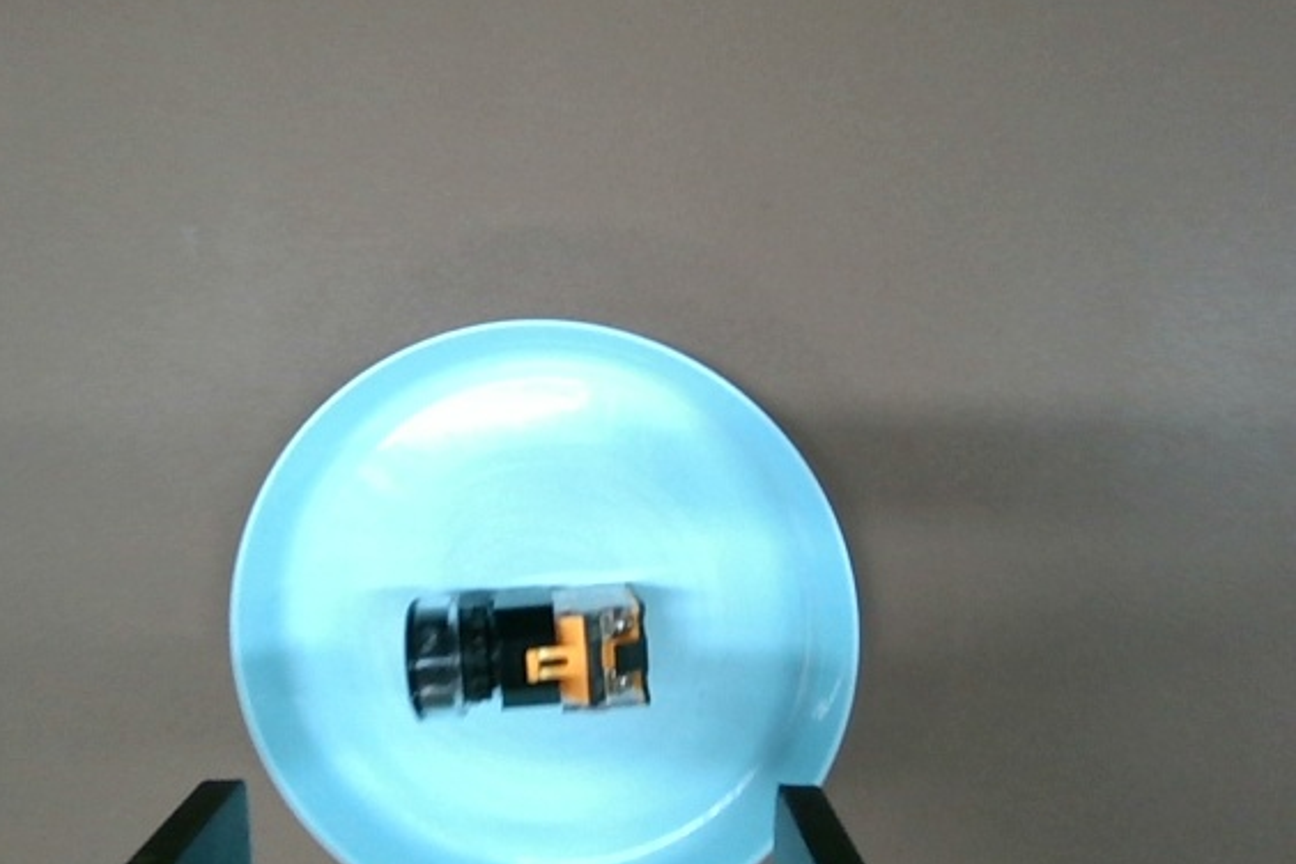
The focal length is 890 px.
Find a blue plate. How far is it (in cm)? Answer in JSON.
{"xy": [506, 453], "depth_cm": 26.8}
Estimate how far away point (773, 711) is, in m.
0.268
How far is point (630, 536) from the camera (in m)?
0.268
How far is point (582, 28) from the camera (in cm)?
26.1
